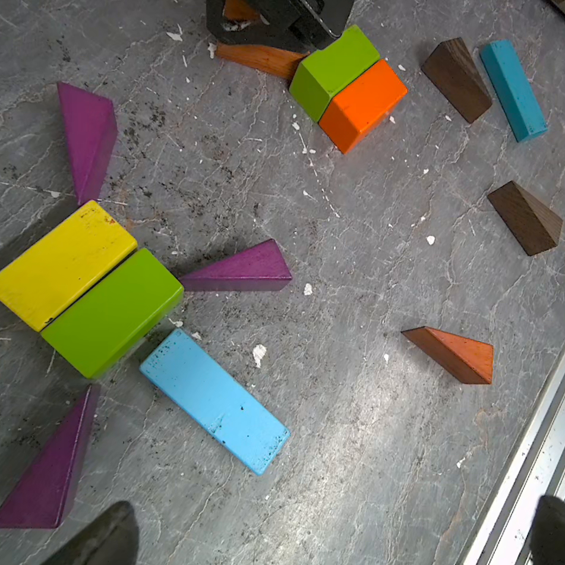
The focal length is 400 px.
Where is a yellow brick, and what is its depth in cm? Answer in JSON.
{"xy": [88, 244], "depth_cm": 19.5}
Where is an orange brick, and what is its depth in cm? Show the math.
Pixel: (369, 98)
Edge pixels: (328, 135), (396, 75)
Size in pixels = sqrt((396 - 328)**2 + (135 - 75)**2) = 91 px
Physical size ~ 6.5 cm
Depth = focal length * physical size / size in pixels = 400 * 6.5 / 91 = 28.6 cm
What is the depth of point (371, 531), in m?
0.253
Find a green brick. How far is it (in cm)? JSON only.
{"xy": [132, 298], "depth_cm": 19.8}
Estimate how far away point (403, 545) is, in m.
0.259
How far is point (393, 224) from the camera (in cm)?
30.3
